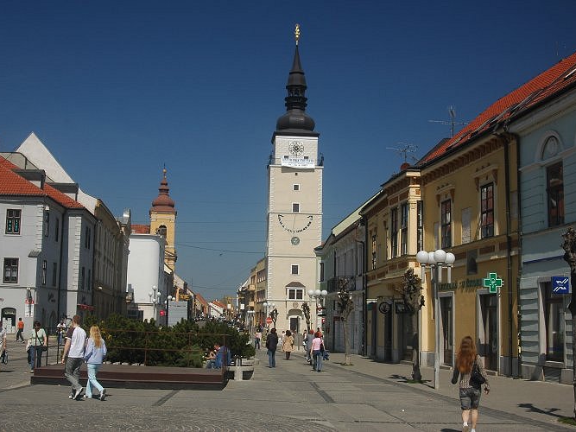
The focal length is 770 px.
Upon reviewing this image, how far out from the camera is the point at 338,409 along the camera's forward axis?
1607 centimetres

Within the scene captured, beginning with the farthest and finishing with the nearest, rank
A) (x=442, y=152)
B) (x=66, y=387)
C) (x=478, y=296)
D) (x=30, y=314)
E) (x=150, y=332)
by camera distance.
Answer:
(x=30, y=314), (x=442, y=152), (x=478, y=296), (x=150, y=332), (x=66, y=387)

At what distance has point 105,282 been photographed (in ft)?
231

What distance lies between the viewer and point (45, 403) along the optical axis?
14785 millimetres

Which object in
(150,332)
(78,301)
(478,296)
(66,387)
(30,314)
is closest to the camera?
(66,387)

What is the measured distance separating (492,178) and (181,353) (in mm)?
12002

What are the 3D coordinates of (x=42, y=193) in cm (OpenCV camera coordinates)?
(-1555, -140, 4860)

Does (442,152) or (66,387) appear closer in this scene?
(66,387)

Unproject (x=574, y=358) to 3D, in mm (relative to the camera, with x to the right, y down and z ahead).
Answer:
(5436, 2694, 14700)

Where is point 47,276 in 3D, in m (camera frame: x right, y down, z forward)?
(-16.02, 4.06, 51.15)

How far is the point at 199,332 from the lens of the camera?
79.3 ft

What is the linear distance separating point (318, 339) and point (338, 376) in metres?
3.51

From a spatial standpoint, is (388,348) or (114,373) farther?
(388,348)

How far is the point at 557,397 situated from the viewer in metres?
18.5

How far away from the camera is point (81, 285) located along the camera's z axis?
57257 millimetres

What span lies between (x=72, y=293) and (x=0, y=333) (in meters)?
32.5

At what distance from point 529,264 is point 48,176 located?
50.9 m

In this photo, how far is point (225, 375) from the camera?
21397mm

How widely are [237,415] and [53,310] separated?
4164cm

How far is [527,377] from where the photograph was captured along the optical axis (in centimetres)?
2354

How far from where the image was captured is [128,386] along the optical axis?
18.7 m

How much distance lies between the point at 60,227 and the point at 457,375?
46032mm

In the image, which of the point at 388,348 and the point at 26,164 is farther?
the point at 26,164
